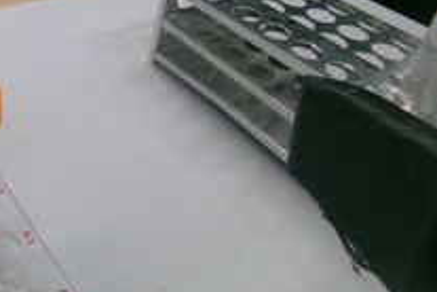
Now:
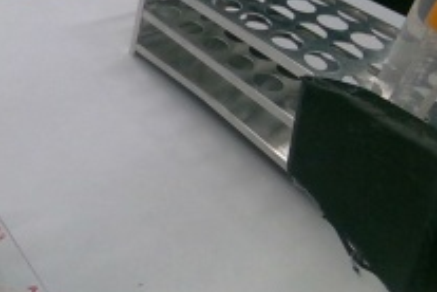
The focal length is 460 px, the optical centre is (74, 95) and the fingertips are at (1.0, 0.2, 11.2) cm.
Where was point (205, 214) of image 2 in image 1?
[225, 222]
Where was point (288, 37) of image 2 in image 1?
[308, 47]
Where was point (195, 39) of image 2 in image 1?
[214, 47]
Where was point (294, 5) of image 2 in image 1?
[314, 15]
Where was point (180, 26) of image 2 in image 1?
[199, 35]
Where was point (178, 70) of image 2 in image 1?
[196, 79]
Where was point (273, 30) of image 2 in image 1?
[293, 40]
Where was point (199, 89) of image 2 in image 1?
[218, 98]
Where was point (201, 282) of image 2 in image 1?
[222, 288]
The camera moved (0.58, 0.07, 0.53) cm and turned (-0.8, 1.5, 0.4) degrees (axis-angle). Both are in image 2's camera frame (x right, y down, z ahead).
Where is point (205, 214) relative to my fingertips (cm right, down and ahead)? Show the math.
In image 1: (225, 222)
Lens distortion: small
With the camera's turn undone = (225, 222) rotated by (0.8, -1.5, -0.4) degrees = (212, 213)
Disparity in x = 212 - 205 = 7 px, too small to triangulate
Depth ≈ 25.3 cm
Right of the camera = (x - centre x) * depth / focal length = (205 - 74) * 25.3 / 460 = 7.2 cm
Down from the camera = (y - centre y) * depth / focal length = (214 - 95) * 25.3 / 460 = 6.5 cm
Offset = (right, down, depth) - fingertips = (7.2, 6.5, 25.3) - (1.0, 0.2, 11.2) = (6.2, 6.3, 14.1) cm
Between the fingers? no
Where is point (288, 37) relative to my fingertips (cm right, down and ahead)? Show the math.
In image 1: (308, 47)
Lens distortion: small
With the camera's turn undone = (308, 47) rotated by (0.8, -1.5, -0.4) degrees = (293, 40)
Disparity in x = 293 - 288 = 5 px, too small to triangulate
Depth ≈ 26.8 cm
Right of the camera = (x - centre x) * depth / focal length = (288 - 74) * 26.8 / 460 = 12.5 cm
Down from the camera = (y - centre y) * depth / focal length = (37 - 95) * 26.8 / 460 = -3.4 cm
Offset = (right, down, depth) - fingertips = (12.5, -3.4, 26.8) - (1.0, 0.2, 11.2) = (11.5, -3.6, 15.6) cm
Between the fingers? no
